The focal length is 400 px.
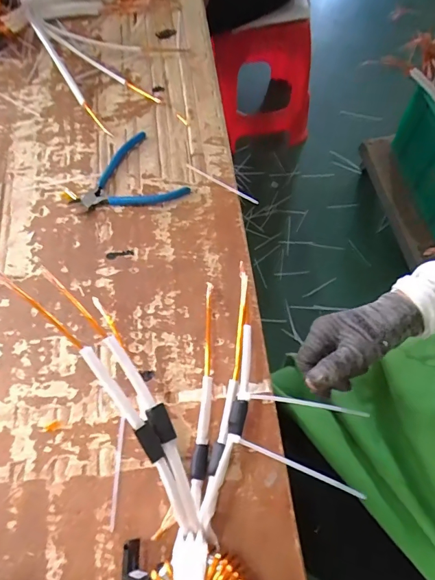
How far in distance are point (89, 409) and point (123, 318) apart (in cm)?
10.3

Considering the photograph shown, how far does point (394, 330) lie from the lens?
1.227 ft

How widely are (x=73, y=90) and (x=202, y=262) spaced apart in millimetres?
351

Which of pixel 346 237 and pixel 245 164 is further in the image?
pixel 245 164

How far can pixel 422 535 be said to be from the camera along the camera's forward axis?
0.40 meters

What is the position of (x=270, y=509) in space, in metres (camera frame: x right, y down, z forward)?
(0.048, 0.199, 0.358)

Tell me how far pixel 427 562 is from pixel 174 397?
30.1cm

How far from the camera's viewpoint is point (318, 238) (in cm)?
134.8

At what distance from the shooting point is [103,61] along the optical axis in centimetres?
62.6

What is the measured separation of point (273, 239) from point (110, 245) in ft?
2.99

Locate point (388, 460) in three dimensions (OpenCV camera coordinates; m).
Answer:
(0.192, 0.192, 0.445)

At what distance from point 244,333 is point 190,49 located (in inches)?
18.96

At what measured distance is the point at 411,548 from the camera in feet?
1.32

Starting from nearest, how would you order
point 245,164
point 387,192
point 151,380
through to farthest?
point 151,380 < point 387,192 < point 245,164

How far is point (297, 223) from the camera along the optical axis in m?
1.36

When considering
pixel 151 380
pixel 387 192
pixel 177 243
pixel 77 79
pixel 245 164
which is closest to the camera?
pixel 151 380

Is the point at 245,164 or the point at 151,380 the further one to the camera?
the point at 245,164

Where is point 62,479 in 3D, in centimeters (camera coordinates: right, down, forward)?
(-15.0, 18.3, 38.1)

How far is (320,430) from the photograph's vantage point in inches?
18.18

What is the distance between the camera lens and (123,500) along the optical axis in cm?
37.2

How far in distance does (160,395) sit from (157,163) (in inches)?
12.22

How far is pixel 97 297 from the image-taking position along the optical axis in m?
0.46
